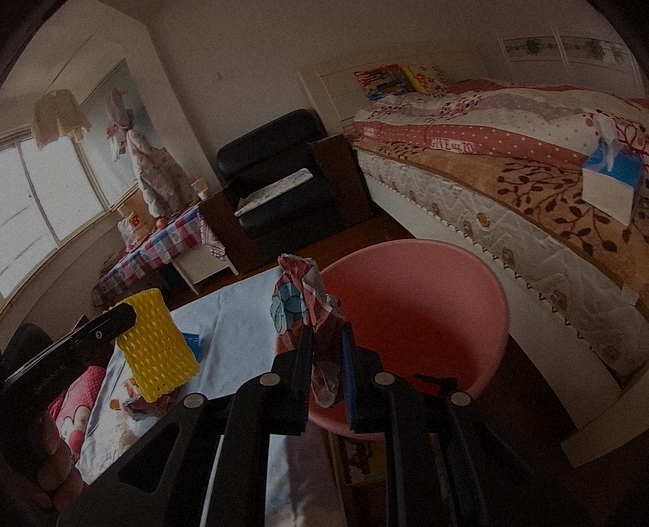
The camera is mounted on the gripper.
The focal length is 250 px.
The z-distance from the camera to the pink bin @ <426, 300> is 1.0 feet.
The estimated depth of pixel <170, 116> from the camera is 4.7 feet.
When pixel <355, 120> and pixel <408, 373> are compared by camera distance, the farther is pixel <355, 120>.
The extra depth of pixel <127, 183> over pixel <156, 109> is 1.2 feet.
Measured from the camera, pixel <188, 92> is 4.8 feet away.
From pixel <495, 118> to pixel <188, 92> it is 7.1 feet.
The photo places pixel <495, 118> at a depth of 1.3 feet.
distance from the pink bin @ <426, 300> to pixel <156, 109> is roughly 7.4 feet
